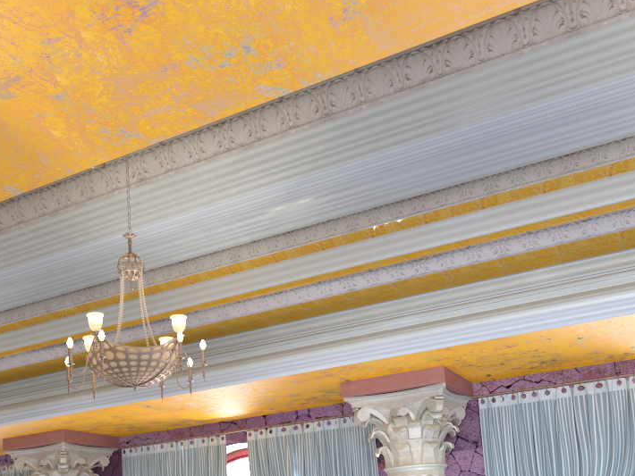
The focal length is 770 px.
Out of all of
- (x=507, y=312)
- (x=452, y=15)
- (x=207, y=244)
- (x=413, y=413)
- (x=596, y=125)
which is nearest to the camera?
(x=452, y=15)

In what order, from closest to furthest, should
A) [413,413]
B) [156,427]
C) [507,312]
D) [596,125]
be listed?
[596,125], [507,312], [413,413], [156,427]

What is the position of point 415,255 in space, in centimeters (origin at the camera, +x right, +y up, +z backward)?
(78, -16, -633)

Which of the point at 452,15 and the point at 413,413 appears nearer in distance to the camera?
the point at 452,15

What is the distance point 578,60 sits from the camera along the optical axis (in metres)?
5.38

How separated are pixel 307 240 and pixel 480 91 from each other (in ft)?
5.73

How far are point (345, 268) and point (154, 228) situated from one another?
1.70 metres

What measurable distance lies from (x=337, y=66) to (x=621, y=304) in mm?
4039

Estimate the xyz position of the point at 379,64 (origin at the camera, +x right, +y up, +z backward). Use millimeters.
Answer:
(414, 1138, -5769)

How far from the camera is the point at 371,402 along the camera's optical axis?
7.46m

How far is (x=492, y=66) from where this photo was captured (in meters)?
5.55

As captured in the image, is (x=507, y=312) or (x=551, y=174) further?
(x=507, y=312)

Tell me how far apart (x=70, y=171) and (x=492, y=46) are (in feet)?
10.7

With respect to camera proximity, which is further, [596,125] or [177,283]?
[177,283]

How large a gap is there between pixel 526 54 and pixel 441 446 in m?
3.67

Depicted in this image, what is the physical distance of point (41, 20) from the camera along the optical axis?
2.41 meters

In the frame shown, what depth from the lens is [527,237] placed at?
6.07 meters

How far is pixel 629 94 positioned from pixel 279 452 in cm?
521

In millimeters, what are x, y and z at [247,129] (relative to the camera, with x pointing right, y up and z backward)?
(-541, 788, -6200)

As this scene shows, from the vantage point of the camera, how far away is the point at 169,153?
254 inches

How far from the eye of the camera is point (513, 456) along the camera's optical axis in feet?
24.7

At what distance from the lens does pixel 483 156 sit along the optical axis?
5936 mm

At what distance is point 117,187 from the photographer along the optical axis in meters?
6.70
